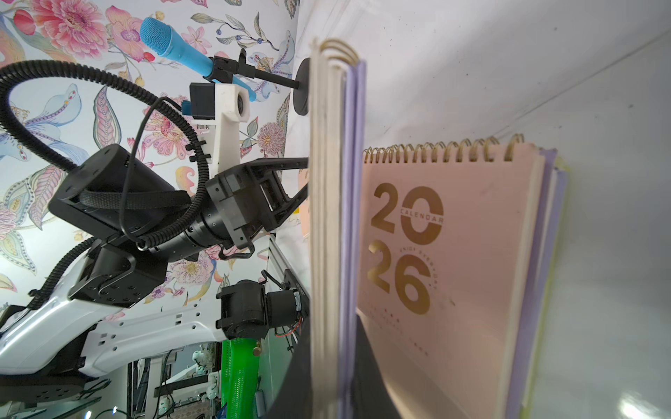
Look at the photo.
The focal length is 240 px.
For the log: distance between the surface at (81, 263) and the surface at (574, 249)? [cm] That's roughly 43.2 cm.
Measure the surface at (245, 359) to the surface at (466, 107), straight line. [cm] ~87.2 cm
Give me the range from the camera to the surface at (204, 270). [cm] 71.2 cm from the camera.
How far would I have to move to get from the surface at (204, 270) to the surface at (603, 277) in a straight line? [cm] About 80.1 cm, straight-line.
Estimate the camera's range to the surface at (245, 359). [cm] It's about 75.6 cm away.
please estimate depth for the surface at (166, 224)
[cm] 21.5 cm from the camera.
